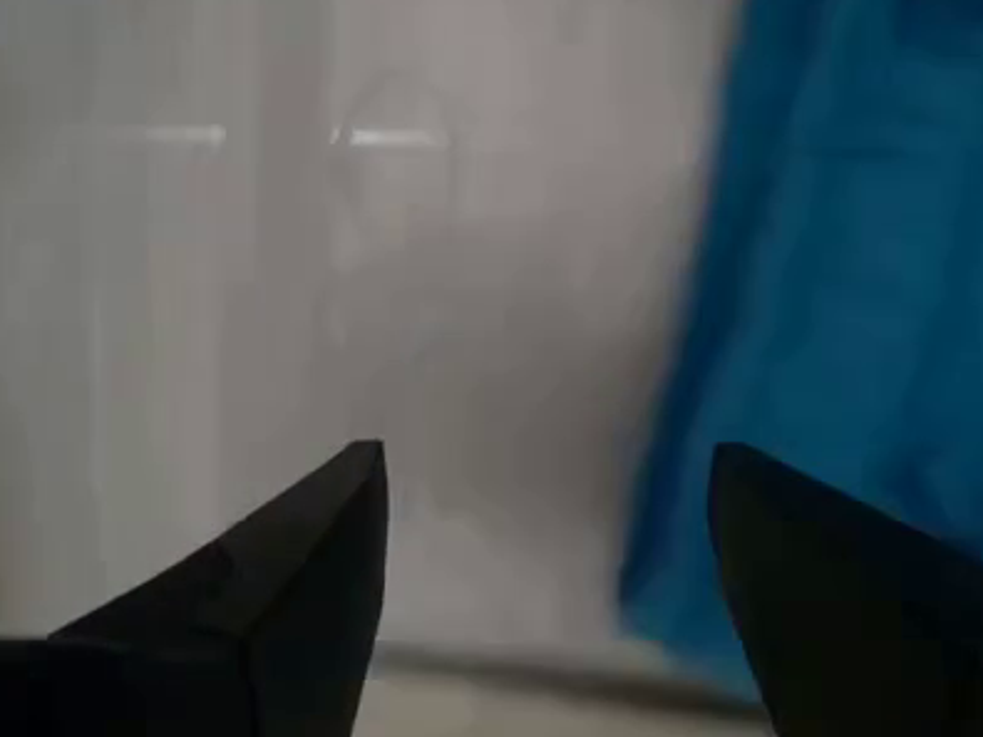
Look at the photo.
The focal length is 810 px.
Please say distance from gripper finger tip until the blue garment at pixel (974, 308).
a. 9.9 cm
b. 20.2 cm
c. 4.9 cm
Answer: a.
